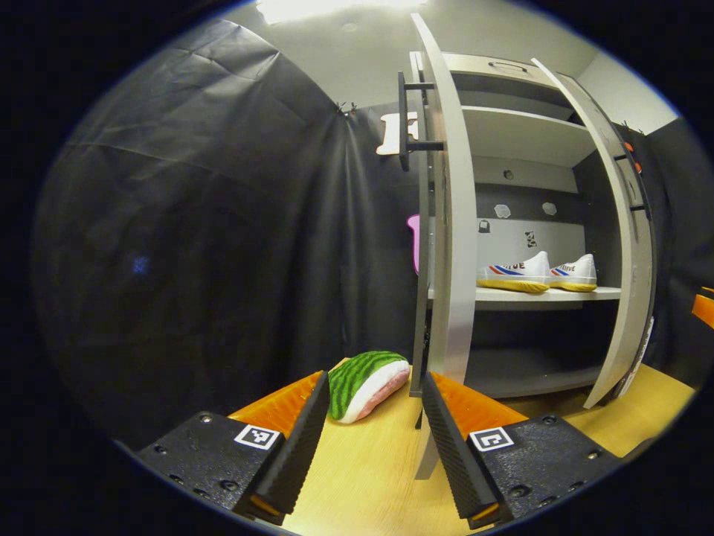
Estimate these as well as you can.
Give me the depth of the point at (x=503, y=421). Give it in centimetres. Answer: 6.7 centimetres.
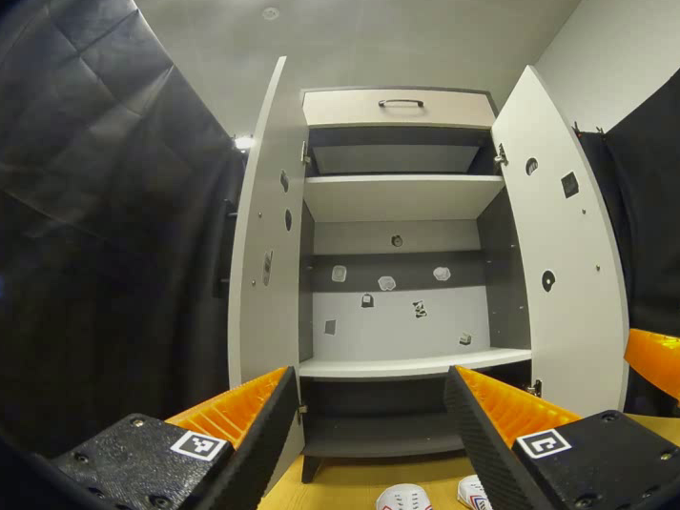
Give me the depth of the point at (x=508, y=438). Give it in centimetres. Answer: 7.5 centimetres.
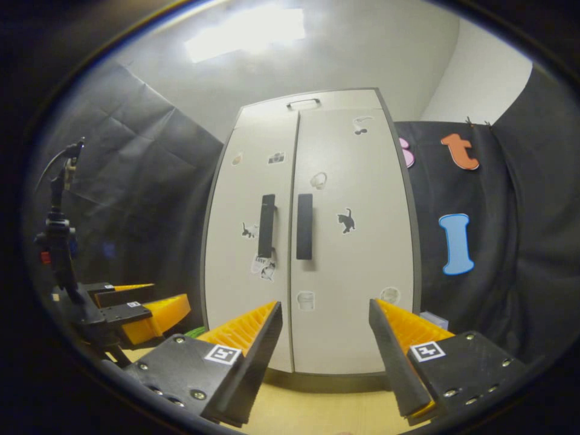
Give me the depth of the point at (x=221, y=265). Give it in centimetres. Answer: 46.6 centimetres.
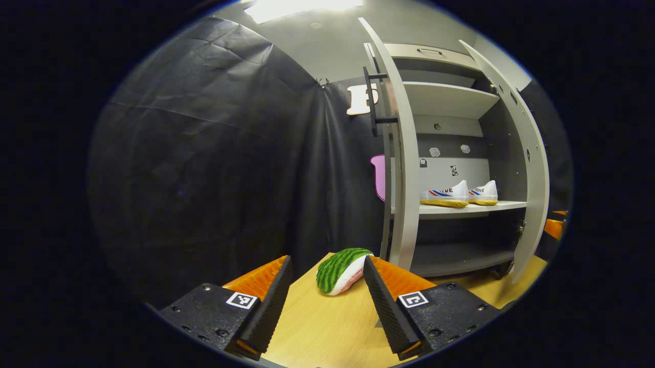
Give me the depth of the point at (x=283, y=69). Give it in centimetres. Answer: 64.5 centimetres.
